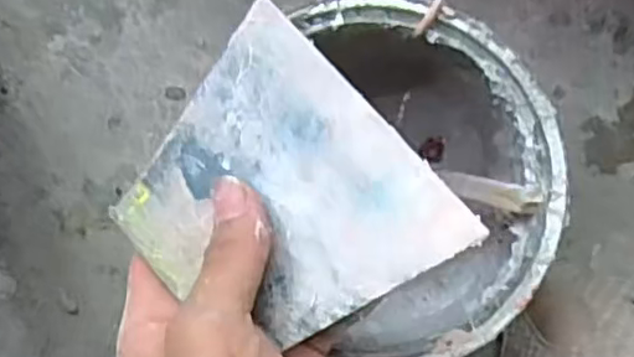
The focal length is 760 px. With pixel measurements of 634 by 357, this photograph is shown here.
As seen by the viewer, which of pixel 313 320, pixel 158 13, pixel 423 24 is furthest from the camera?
pixel 158 13

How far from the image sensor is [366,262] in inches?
10.40

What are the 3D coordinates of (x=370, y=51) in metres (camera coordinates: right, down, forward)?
(0.035, -0.083, 0.501)

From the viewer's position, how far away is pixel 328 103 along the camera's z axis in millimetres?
273

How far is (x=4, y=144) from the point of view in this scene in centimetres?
55.0

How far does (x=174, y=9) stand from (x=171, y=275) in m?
0.306

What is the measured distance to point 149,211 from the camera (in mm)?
285

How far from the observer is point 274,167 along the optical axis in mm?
277

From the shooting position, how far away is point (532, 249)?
33.2cm

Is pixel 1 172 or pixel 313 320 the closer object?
pixel 313 320

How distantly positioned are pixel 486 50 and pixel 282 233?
12.5 centimetres

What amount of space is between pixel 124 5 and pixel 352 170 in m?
0.331

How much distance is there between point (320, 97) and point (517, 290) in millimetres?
129

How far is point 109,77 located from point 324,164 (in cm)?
31.5

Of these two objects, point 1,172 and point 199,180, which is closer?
point 199,180

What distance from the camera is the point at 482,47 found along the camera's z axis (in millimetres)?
327

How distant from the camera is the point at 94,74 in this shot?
1.771ft

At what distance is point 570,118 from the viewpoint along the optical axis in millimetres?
527

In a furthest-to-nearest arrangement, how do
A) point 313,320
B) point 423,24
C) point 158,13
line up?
point 158,13 → point 423,24 → point 313,320

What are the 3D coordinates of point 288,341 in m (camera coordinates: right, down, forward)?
(-0.010, 0.058, 0.267)

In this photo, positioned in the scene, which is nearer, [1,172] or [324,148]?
[324,148]

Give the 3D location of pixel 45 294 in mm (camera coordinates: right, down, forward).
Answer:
(-201, 86, 552)

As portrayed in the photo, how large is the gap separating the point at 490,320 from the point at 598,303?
14.7cm
